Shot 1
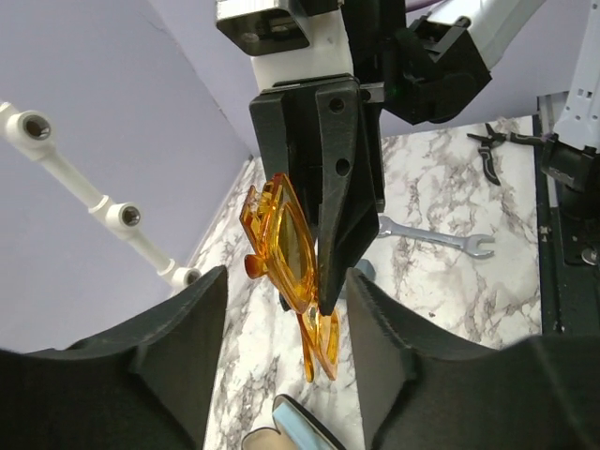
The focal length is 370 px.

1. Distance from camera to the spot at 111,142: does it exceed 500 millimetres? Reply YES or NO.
YES
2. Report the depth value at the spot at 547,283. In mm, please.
Close to 509 millimetres.
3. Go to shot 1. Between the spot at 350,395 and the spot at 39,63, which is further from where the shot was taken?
The spot at 39,63, I'd say.
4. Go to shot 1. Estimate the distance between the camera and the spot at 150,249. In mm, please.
I'd estimate 559 millimetres.
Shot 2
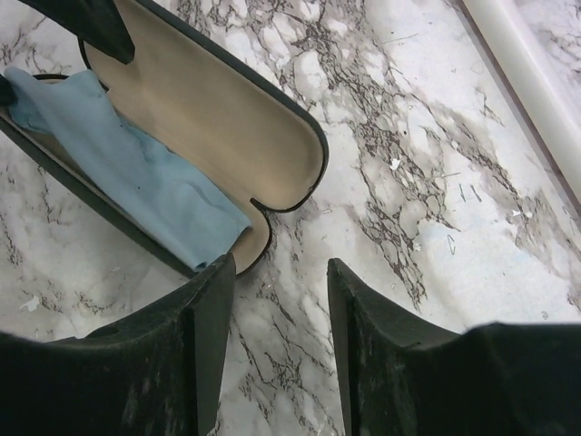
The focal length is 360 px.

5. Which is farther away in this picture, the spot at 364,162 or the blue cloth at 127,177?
The more distant is the spot at 364,162.
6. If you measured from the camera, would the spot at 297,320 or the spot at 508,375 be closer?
The nearer one is the spot at 508,375.
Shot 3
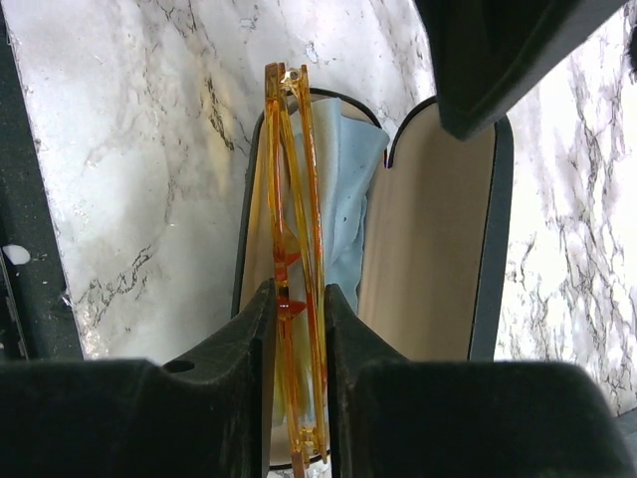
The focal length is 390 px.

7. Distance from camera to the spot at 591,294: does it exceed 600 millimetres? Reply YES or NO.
NO
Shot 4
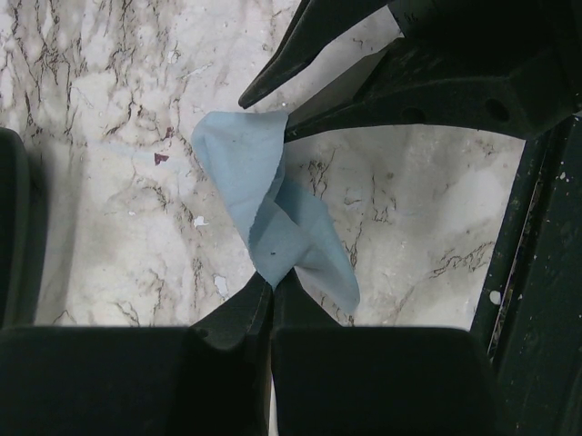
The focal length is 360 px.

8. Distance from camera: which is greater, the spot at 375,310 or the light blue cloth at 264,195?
It's the spot at 375,310.
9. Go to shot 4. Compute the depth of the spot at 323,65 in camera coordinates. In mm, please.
I'd estimate 209 millimetres.
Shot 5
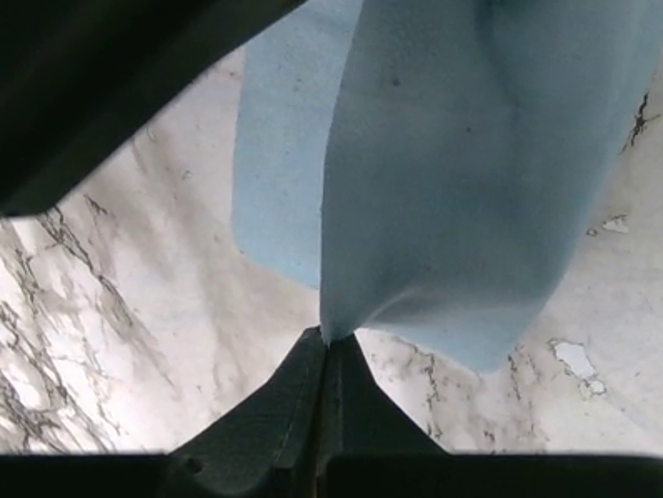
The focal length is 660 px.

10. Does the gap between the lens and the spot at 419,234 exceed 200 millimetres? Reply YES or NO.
NO
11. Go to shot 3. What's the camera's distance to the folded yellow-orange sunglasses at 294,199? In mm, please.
Close to 136 millimetres.
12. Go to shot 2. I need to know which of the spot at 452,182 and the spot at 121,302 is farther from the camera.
The spot at 452,182, it's more distant.
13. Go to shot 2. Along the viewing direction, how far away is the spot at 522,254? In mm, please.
Its depth is about 225 millimetres.
